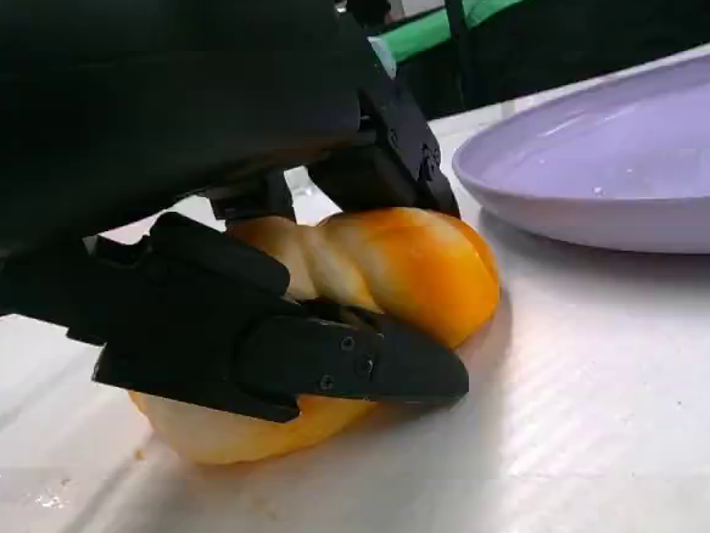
Operator: Can you tell how far the bread at <374, 271> is from the camera? A rough figure will do. Tell me briefly.
Robot: Around 12 cm.
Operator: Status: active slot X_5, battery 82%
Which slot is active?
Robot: The active slot is X_5.
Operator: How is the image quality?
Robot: Somewhat soft and grainy
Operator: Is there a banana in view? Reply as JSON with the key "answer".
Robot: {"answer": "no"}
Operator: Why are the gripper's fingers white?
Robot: The gripper's fingers are actually black, not white.
